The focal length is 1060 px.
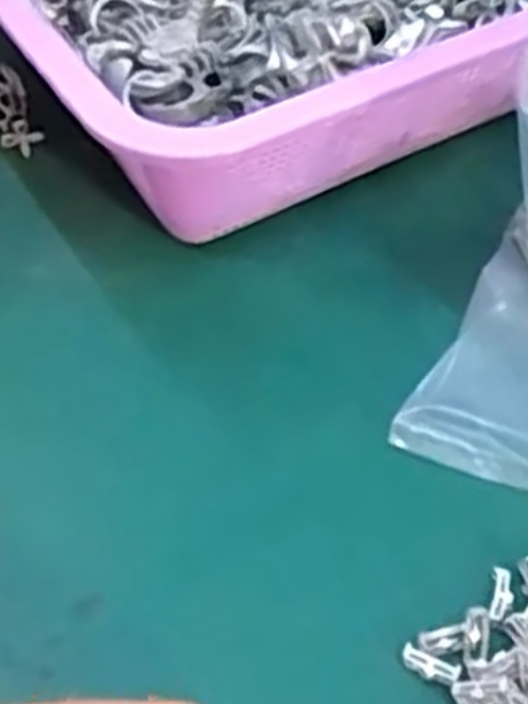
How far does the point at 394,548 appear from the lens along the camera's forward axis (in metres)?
0.33

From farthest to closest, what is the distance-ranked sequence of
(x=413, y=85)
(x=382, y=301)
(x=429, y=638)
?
(x=382, y=301) → (x=413, y=85) → (x=429, y=638)

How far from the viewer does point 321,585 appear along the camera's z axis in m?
0.32

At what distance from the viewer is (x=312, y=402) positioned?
0.36 metres

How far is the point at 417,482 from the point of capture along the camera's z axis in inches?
13.40

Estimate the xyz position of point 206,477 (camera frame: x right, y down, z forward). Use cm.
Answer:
(-1.8, 4.0, 34.4)

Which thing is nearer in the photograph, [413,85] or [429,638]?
[429,638]

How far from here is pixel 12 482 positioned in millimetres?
342

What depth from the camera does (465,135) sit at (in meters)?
0.44

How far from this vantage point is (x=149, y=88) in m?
0.40

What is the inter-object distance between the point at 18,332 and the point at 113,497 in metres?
0.07

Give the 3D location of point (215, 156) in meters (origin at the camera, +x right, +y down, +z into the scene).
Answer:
(-0.015, -0.059, 0.317)

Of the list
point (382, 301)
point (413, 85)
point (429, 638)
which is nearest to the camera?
point (429, 638)

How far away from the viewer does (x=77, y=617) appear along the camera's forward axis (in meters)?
0.32

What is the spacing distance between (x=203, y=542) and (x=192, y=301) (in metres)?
0.09

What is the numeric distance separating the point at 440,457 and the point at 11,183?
19.8cm

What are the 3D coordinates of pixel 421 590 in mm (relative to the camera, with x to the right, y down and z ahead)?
(46, 70, 318)

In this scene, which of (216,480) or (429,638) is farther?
(216,480)

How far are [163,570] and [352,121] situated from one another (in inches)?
6.09

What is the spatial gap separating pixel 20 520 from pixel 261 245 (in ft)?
0.44

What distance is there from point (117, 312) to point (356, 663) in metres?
0.15

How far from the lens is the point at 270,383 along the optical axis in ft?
1.20

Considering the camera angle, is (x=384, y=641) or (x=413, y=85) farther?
(x=413, y=85)
